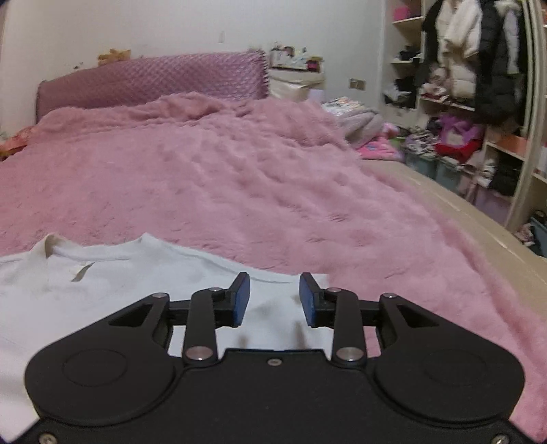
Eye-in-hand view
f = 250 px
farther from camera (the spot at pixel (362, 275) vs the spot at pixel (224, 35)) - The spot at pixel (224, 35)
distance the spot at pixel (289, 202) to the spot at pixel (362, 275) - 19.6 cm
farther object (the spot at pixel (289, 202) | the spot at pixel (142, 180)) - The spot at pixel (142, 180)
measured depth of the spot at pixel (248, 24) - 162.9 cm
